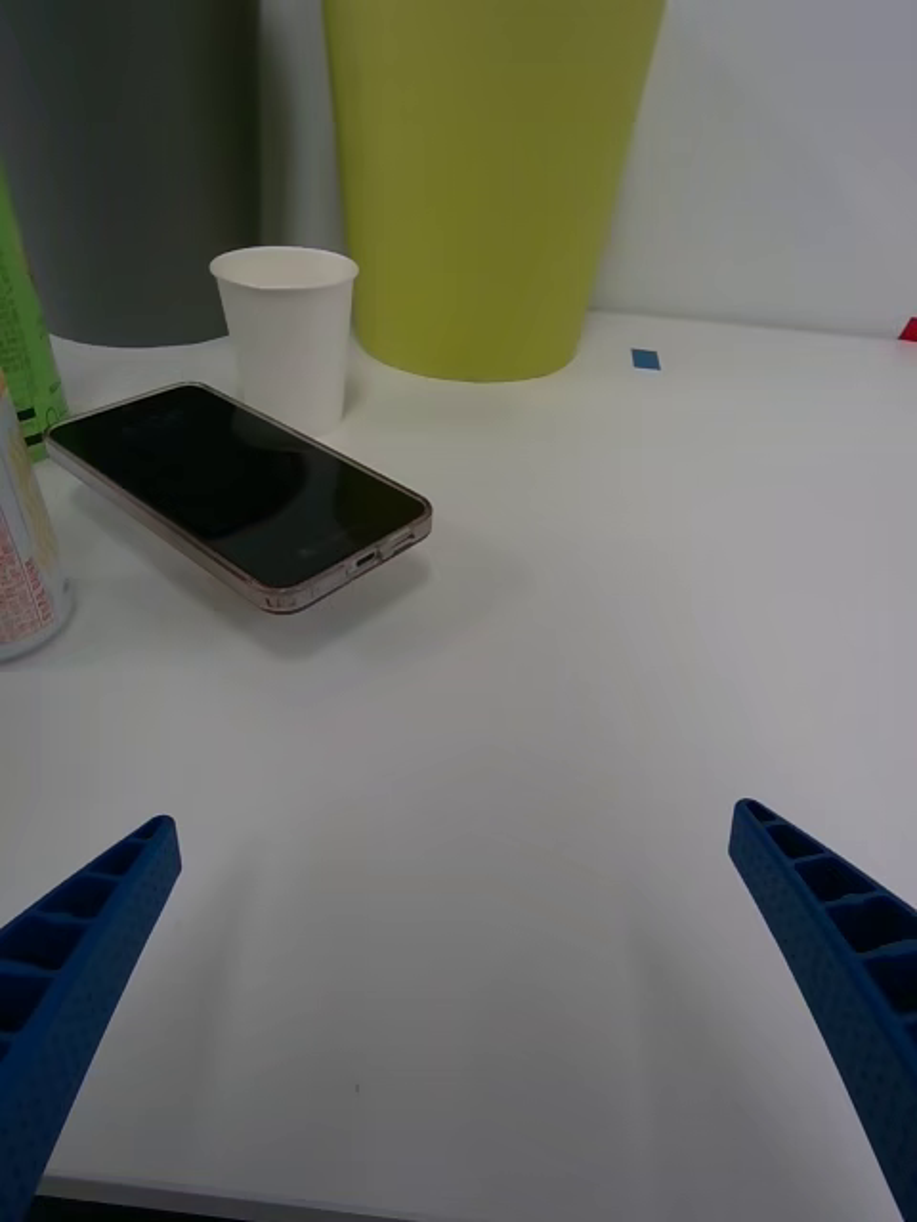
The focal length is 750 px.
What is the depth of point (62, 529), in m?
0.33
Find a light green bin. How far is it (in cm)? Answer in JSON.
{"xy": [488, 182], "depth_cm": 40.4}
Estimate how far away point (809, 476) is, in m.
0.41
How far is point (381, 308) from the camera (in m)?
0.47
